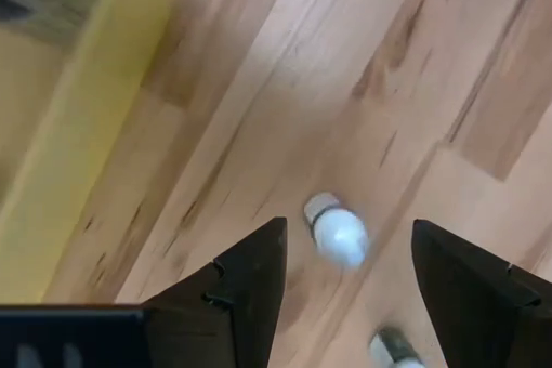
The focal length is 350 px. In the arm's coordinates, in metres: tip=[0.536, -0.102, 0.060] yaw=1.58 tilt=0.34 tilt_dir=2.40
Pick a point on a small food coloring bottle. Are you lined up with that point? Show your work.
Small food coloring bottle: pixel (336, 231)
Where the gripper would land: (351, 233)
Gap right in the picture ~ -0.004 m
Gap up in the picture ~ 0.000 m
Picture right, in the arm's axes = (cos(yaw), sin(yaw)) = (cos(1.58), sin(1.58)) = (-0.009, 1.000)
Picture up, in the arm's axes = (-sin(yaw), cos(yaw)) = (-1.000, -0.009)
Move = gap right * picture right + gap up * picture up = -0.004 * (-0.009, 1.000) + 0.000 * (-1.000, -0.009) = (0.000, -0.004) m
Target = tip + move = (0.536, -0.102) + (0.000, -0.004) = (0.536, -0.106) m
Distance to move = sqrt(0.000**2 + (-0.004)**2) = 0.004 m
Lined up (within 0.02 m)? 0.004 < 0.02, so yes
